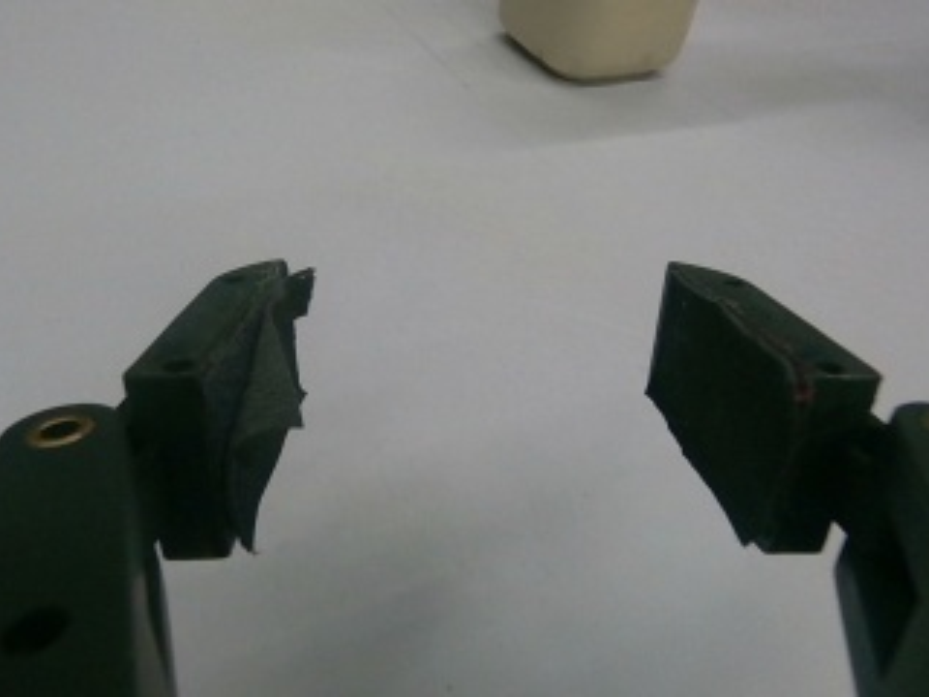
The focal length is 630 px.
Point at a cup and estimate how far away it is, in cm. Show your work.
Position in the image: (599, 33)
Edge pixels: (515, 42), (683, 42)
Apparent size = 683 - 515 = 168 px
Real size ≈ 8.5 cm
Distance = focal length × real size / apparent size = 630 × 8.5 / 168 = 31.9 cm
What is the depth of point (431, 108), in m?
0.28
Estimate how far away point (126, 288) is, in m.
0.18
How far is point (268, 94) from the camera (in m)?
0.27
